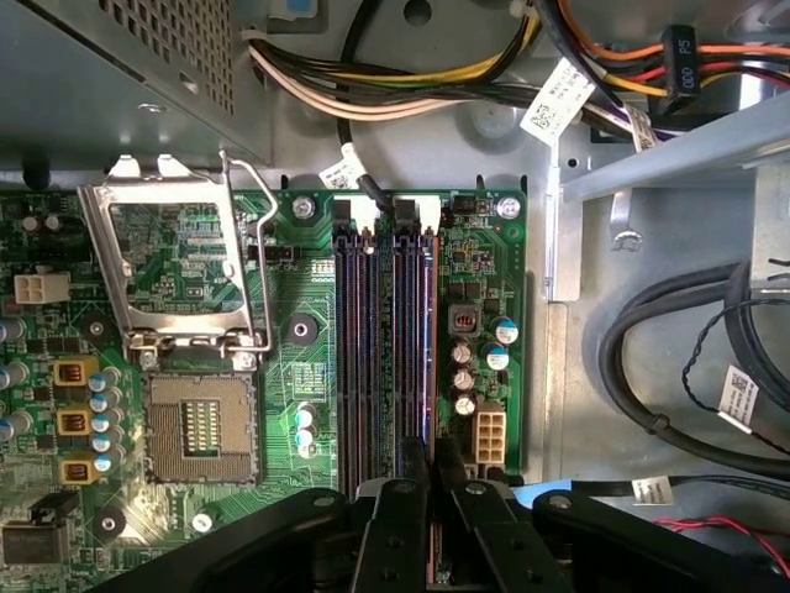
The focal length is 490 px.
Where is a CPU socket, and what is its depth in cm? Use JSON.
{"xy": [198, 426], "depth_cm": 18.0}
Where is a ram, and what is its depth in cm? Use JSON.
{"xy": [428, 334], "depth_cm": 15.9}
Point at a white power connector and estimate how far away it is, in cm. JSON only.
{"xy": [490, 435], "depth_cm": 16.8}
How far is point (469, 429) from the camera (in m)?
0.174
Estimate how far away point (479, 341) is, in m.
0.174
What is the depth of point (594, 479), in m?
0.197
